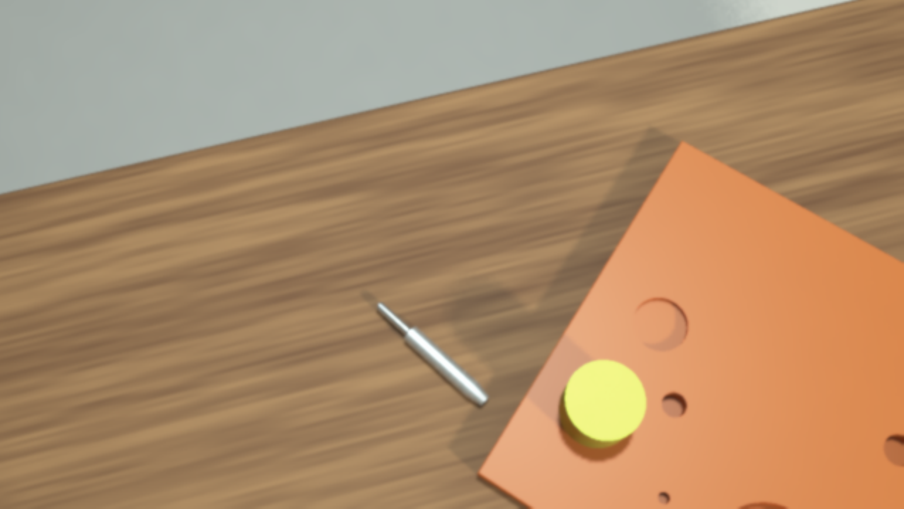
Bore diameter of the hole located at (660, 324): 2.3 cm
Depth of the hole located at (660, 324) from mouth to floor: 0.3 cm
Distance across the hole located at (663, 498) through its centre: 0.5 cm
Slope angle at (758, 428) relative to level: 0°
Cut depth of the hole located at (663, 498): 0.5 cm
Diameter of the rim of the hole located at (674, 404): 1.0 cm
